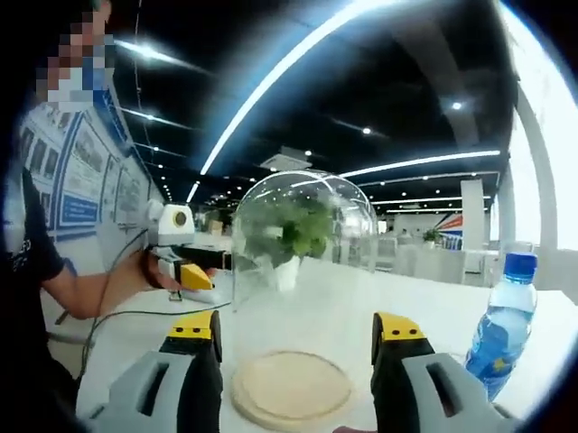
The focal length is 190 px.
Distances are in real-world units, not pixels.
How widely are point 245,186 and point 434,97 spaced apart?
482.0cm

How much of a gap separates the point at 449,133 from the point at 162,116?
511.1cm

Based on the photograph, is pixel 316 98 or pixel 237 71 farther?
pixel 316 98

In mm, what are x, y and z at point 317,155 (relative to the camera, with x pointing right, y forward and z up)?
(456, 3943, 1448)

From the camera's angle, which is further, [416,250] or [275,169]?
[275,169]

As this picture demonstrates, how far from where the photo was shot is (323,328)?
38.1cm

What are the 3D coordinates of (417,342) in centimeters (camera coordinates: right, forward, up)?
(5.6, 6.2, -5.5)

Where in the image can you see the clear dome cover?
(302,262)

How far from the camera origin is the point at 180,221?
268mm

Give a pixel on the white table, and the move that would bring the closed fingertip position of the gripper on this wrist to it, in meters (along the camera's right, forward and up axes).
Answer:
[433, 302], offset (0.450, 0.348, -0.214)

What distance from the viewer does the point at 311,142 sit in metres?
3.49

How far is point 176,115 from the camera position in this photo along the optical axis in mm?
2473

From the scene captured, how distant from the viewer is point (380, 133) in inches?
113.59

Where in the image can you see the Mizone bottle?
(502,325)

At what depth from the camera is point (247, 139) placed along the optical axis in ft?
11.51

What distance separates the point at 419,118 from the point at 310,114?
70.72 inches

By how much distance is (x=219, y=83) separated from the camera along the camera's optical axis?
1.95 m

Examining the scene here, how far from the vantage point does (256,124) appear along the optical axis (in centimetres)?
305.9

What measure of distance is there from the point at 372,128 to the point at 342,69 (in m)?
1.32
